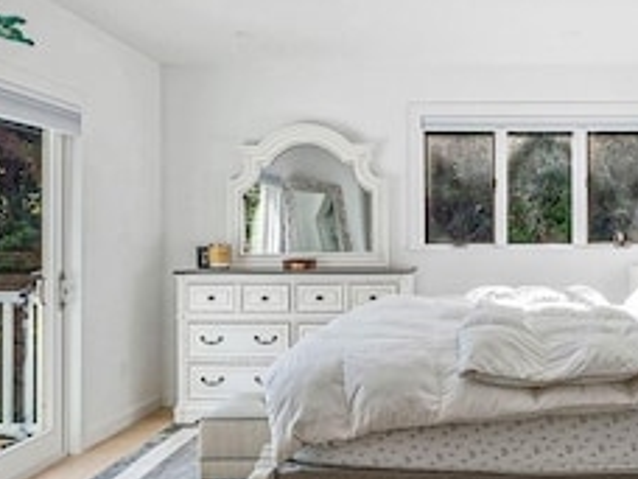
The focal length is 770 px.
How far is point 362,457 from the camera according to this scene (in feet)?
7.58

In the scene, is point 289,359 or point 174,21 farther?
point 174,21

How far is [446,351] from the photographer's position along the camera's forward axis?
2392mm

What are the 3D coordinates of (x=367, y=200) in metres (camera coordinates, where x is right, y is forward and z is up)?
(0.37, 5.22, 0.26)

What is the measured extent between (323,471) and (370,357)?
0.37 m

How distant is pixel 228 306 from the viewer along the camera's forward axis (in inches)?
193

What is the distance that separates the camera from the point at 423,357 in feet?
7.73

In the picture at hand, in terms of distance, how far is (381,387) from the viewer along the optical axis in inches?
89.9

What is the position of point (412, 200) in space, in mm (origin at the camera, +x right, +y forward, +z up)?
(671, 5170, 265)

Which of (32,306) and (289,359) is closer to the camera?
(289,359)

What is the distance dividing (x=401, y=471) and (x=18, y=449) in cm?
230

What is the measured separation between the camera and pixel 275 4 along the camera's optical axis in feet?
13.0

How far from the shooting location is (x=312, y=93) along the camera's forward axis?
17.4 ft

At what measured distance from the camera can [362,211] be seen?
523 cm

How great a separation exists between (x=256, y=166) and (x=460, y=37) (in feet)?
5.46

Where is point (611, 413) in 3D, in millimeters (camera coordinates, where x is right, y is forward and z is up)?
(888, 2183, -524)

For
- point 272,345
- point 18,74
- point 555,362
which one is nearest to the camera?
point 555,362

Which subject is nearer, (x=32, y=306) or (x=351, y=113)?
(x=32, y=306)

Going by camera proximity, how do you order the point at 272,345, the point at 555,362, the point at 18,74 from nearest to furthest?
the point at 555,362, the point at 18,74, the point at 272,345

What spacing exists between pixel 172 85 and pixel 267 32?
1199mm

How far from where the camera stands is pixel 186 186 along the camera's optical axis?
5.48 meters

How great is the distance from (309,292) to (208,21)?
1.67 m

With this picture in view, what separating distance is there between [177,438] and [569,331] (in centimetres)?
273
